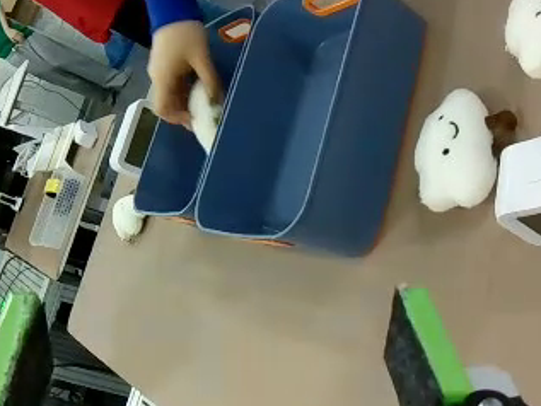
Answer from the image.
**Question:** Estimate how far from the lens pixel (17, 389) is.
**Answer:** 10.6 centimeters

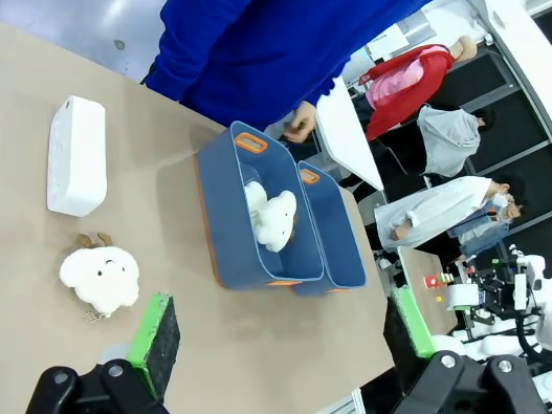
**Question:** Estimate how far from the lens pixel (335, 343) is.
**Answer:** 78.8 centimeters

